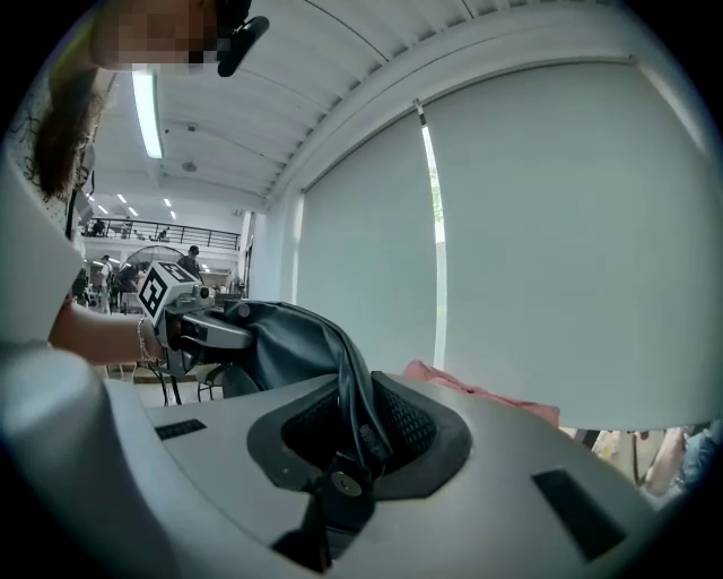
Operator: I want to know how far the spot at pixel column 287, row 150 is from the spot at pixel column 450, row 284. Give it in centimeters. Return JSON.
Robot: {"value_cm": 243}
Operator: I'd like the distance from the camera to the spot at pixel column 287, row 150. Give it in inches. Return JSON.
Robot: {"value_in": 69}
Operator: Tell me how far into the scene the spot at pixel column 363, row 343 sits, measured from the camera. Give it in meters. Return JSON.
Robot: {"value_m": 1.19}
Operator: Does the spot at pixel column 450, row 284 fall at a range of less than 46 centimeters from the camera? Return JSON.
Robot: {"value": false}
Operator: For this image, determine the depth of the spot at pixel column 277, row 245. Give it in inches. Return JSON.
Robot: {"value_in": 84}
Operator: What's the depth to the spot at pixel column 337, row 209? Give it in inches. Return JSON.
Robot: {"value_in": 59}
